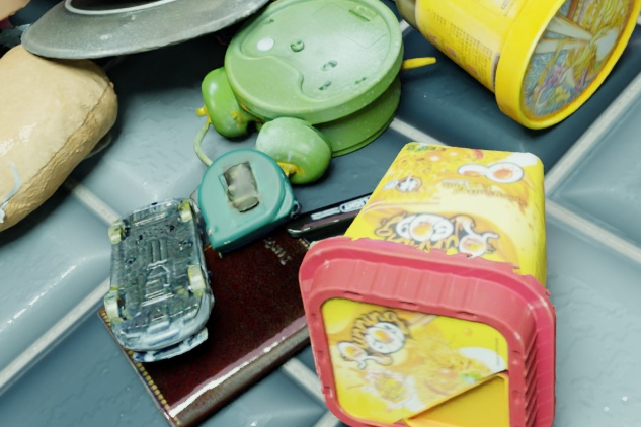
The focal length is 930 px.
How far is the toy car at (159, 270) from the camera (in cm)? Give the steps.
Opposite edges: (157, 202), (156, 362)
Actual size ≈ 8.9 cm
Size in the image = sqrt((157 - 156)^2 + (362 - 202)^2) = 160 px
Depth = focal length * actual size / size in the image = 930 * 8.9 / 160 = 51.7 cm
